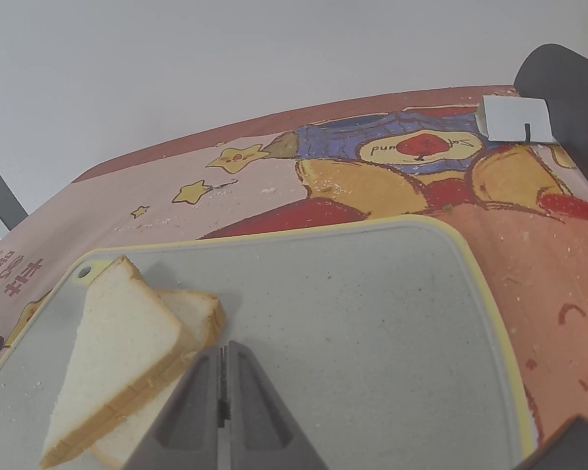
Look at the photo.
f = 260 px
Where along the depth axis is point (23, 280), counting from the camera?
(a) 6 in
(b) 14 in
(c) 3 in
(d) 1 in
(a)
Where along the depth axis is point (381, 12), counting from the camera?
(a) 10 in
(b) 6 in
(a)
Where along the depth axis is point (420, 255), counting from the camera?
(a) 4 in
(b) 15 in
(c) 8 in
(a)
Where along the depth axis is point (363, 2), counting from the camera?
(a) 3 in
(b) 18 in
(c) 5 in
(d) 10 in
(d)
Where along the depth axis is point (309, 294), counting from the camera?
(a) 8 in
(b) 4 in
(b)
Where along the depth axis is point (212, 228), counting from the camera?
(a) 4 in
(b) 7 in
(b)
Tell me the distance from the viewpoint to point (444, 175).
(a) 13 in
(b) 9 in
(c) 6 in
(c)
